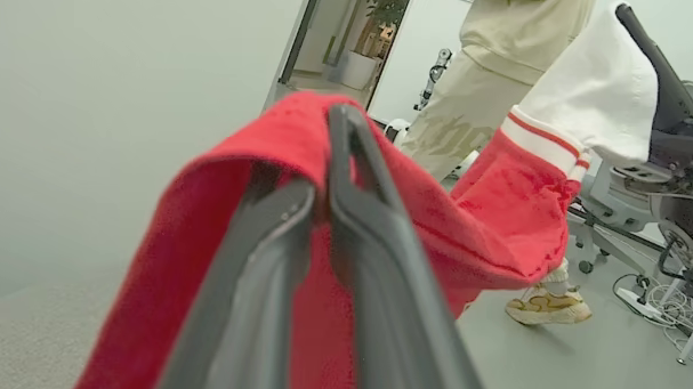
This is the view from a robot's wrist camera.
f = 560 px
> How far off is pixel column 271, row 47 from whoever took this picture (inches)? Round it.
50 inches
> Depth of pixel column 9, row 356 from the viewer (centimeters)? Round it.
57 centimeters
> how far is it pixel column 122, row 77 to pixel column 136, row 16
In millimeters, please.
109 millimeters
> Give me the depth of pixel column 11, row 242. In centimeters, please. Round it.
89 centimeters
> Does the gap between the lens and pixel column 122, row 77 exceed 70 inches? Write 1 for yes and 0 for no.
0
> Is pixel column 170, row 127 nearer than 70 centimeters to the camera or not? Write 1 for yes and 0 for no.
0
